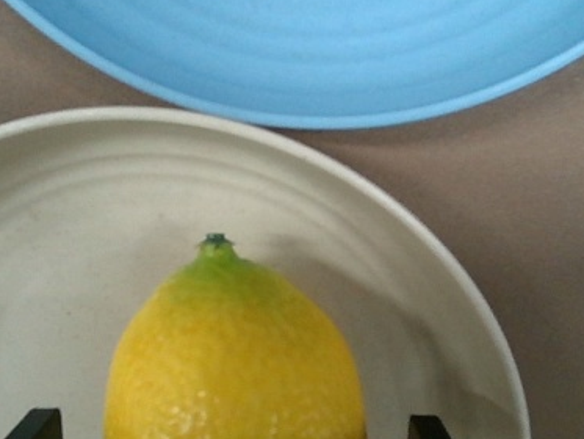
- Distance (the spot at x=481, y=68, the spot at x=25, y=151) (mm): 104
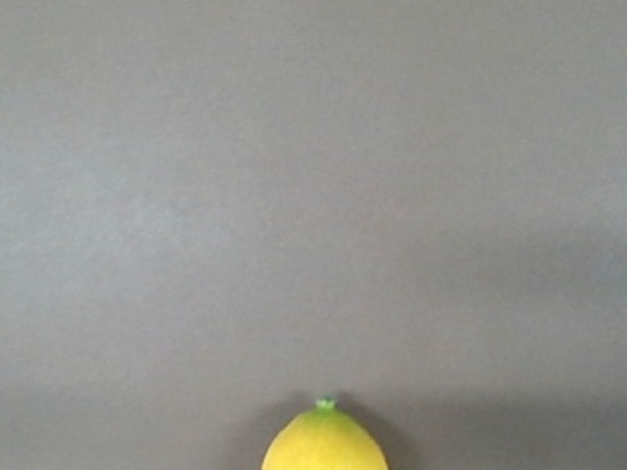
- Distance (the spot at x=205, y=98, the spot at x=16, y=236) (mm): 119
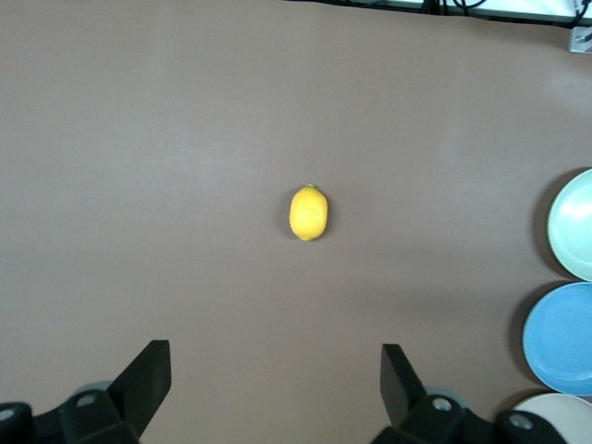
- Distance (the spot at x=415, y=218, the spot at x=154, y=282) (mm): 478
